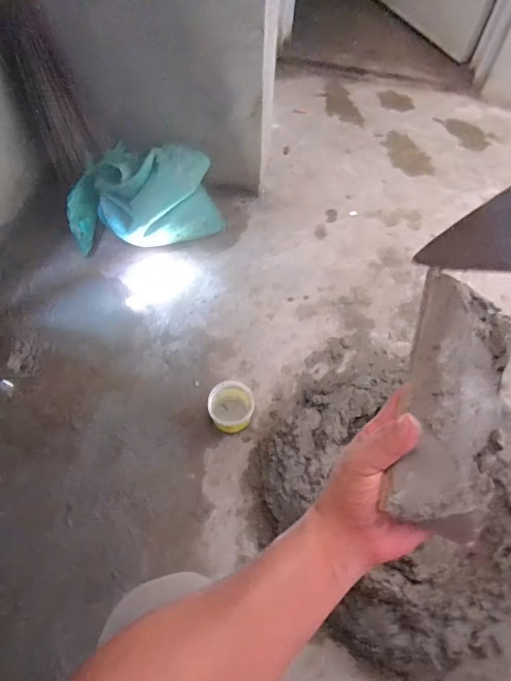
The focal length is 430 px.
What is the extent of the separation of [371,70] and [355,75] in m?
0.065

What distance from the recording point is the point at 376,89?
4.603 ft

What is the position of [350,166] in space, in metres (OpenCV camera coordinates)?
(0.269, -0.493, 1.224)

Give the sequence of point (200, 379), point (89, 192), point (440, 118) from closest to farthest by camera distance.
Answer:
point (200, 379) → point (89, 192) → point (440, 118)

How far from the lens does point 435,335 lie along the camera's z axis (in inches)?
13.27

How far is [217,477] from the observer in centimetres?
75.3

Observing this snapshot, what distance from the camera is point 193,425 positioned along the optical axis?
799 mm

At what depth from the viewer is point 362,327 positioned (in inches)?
36.19

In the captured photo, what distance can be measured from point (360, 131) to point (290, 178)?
31.9 cm

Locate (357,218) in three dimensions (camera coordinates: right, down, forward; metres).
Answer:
(0.256, -0.304, 1.085)

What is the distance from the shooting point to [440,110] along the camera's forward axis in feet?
4.464

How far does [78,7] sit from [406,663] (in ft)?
4.131

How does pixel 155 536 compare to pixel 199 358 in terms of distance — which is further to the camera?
pixel 199 358

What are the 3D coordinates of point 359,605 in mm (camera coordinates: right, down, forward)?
(143, 367, 600)

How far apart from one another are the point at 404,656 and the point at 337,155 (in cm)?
116.8

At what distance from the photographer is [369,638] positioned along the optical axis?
59.5 cm

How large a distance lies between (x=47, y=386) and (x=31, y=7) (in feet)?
2.392

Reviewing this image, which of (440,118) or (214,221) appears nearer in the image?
(214,221)

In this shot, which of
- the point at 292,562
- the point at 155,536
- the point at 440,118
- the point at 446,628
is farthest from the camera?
the point at 440,118

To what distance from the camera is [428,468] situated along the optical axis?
11.84 inches

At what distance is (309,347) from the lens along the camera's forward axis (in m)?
0.901

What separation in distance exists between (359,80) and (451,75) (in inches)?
12.68

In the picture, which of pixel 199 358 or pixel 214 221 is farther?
pixel 214 221
